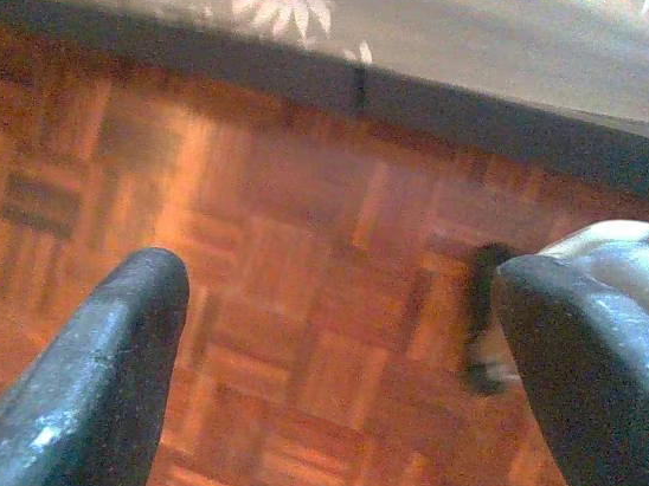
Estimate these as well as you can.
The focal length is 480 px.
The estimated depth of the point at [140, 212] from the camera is 69 cm.
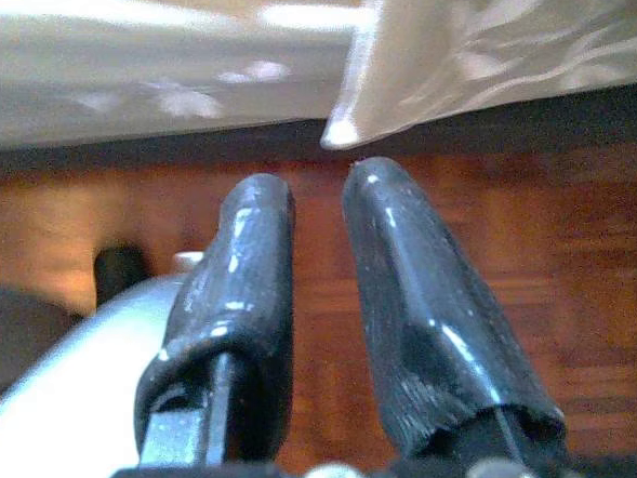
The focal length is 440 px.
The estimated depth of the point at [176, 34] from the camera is 24 cm.
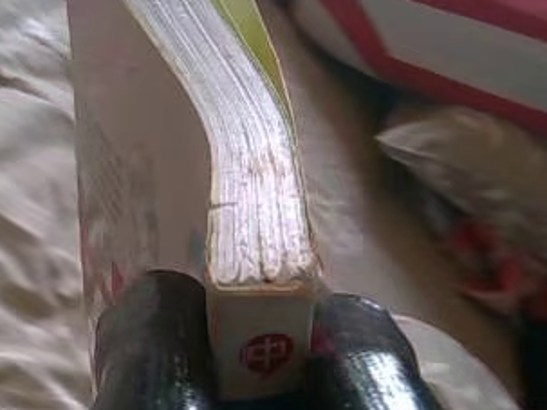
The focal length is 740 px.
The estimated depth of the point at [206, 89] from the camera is 10 cm.
